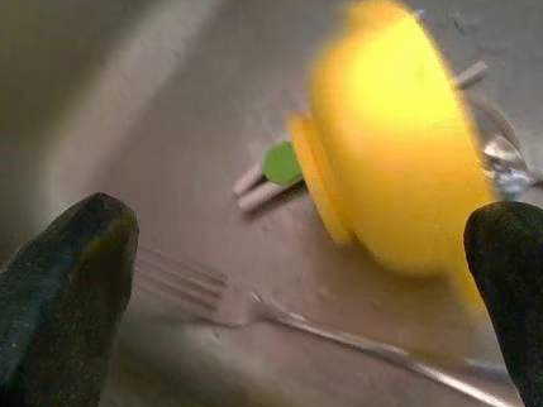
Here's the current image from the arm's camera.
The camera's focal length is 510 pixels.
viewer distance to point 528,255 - 0.080m
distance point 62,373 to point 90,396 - 0.013m
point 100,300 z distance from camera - 0.080m
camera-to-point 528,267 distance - 0.080m
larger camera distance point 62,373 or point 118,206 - Point 118,206
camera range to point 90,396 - 0.078m
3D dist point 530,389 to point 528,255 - 0.021m
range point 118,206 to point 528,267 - 0.071m
